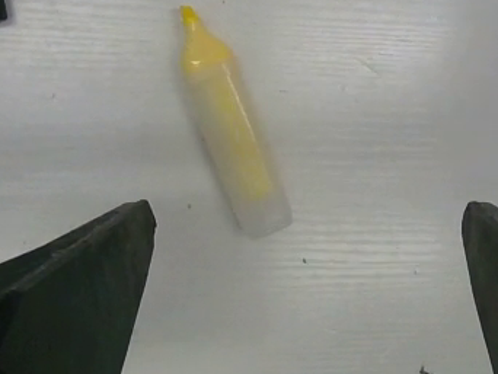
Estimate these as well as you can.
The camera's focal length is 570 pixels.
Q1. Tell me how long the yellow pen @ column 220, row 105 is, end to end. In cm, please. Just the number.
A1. 10.4

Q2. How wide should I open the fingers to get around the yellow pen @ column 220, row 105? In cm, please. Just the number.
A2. 2.4

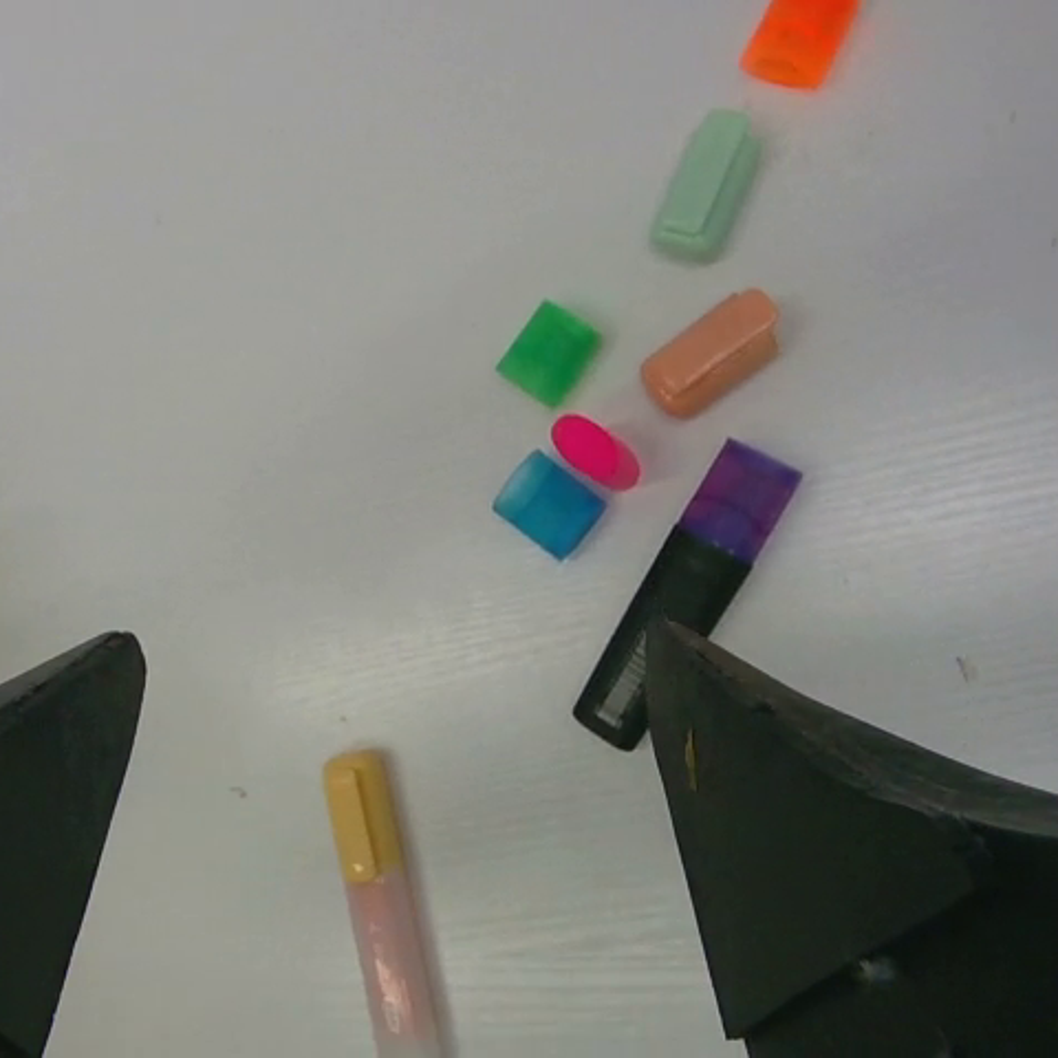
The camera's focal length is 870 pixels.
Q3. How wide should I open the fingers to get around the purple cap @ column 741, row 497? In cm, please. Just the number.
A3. 2.5

